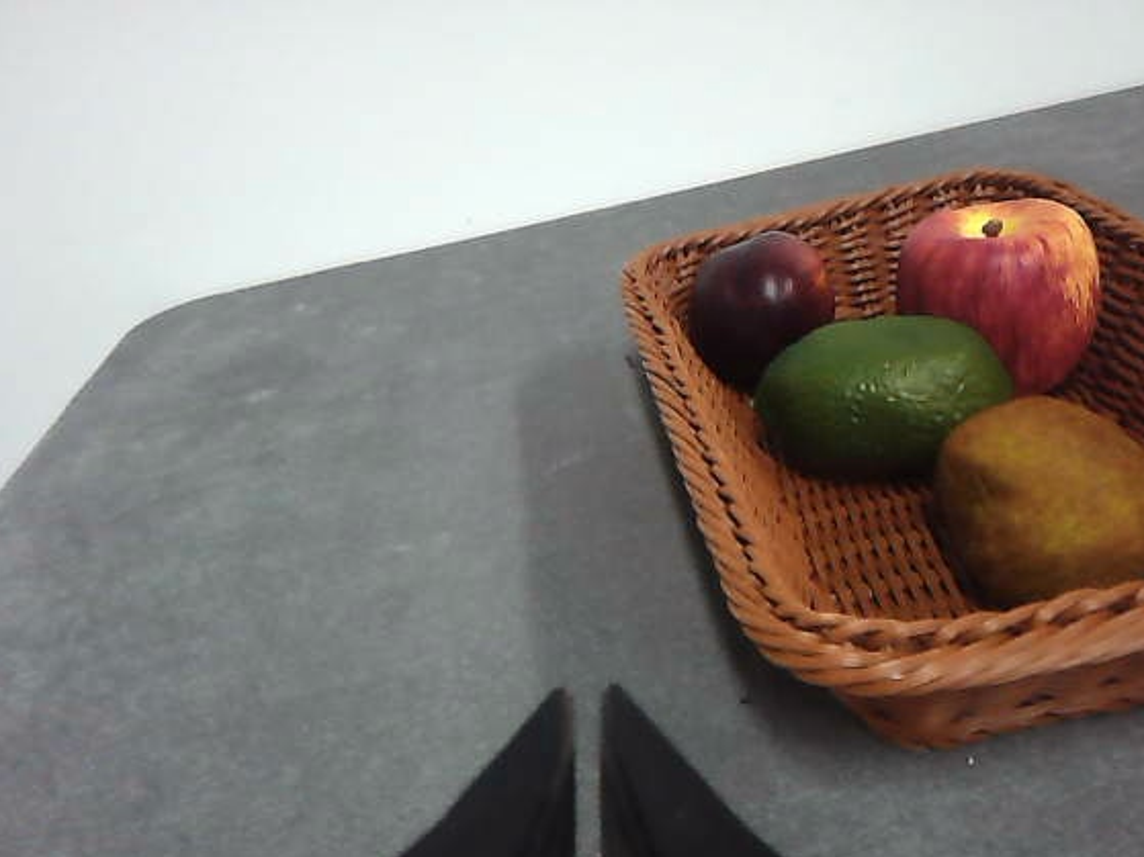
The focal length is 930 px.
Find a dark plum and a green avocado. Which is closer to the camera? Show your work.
Dark plum: pixel (756, 295), depth ≈ 37.9 cm
Green avocado: pixel (878, 387), depth ≈ 30.6 cm
Depths: 30.6 < 37.9
Closer: green avocado
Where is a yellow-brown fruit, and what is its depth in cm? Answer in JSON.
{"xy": [1054, 493], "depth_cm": 24.6}
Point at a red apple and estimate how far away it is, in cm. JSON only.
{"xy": [1001, 279], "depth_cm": 32.5}
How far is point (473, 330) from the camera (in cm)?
56.0
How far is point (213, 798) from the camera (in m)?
0.285
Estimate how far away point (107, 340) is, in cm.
71.6
